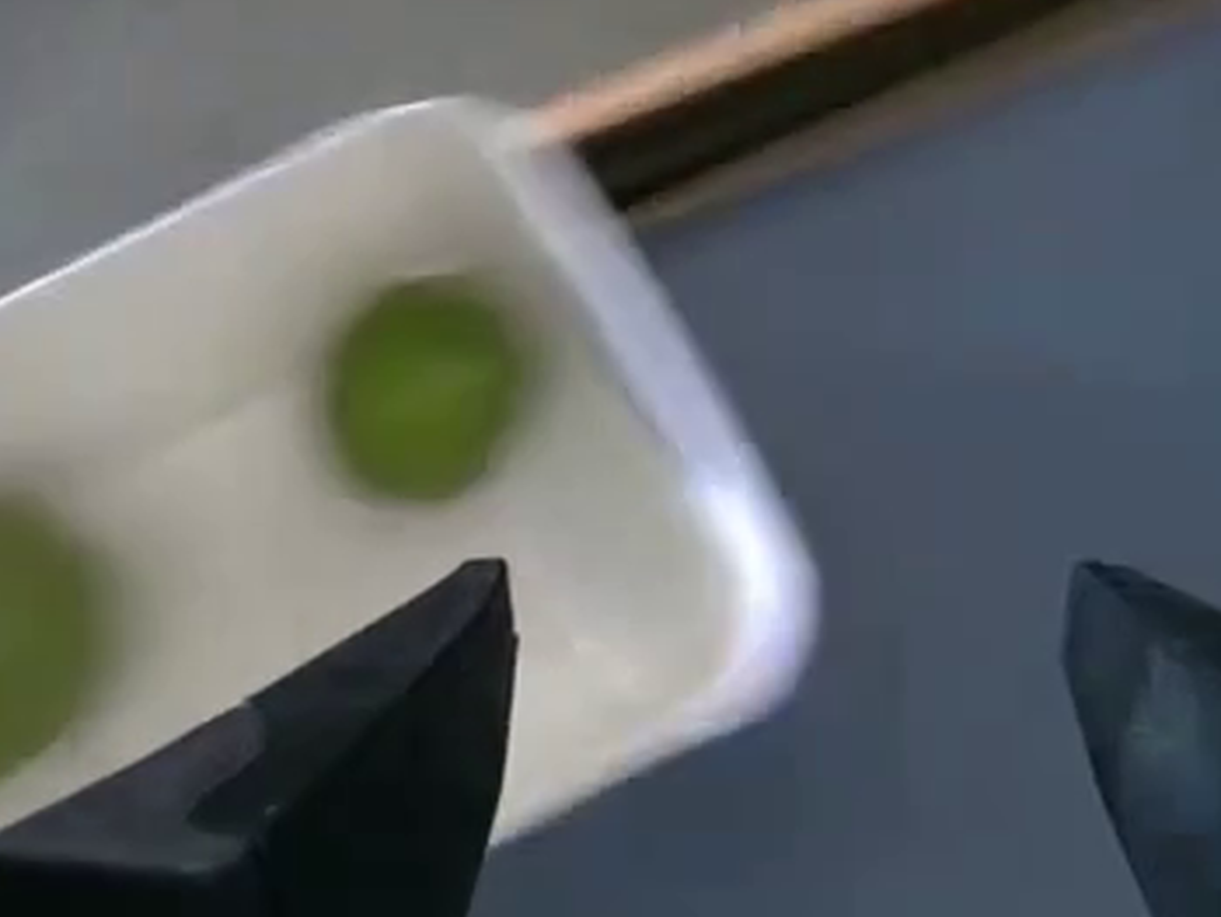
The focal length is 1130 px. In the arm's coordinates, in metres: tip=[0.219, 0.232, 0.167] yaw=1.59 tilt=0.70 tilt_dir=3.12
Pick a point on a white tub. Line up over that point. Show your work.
White tub: at (235, 475)
Going straight down, the gripper lands at: (719, 741)
Offset right in the image: about -0.121 m
Offset up in the image: about 0.064 m
Image right, in the arm's axes = (cos(yaw), sin(yaw)) = (cos(1.59), sin(1.59)) = (-0.019, 1.000)
Image up, in the arm's axes = (-sin(yaw), cos(yaw)) = (-1.000, -0.019)
Move = offset right * image right + offset up * image up = -0.121 * (-0.019, 1.000) + 0.064 * (-1.000, -0.019) = (-0.062, -0.122) m
Target = tip + move = (0.219, 0.232) + (-0.062, -0.122) = (0.157, 0.110) m
Length of the move = sqrt((-0.062)^2 + (-0.122)^2) = 0.137 m
Already lined up (within 0.02 m)? 0.137 >= 0.02, so no
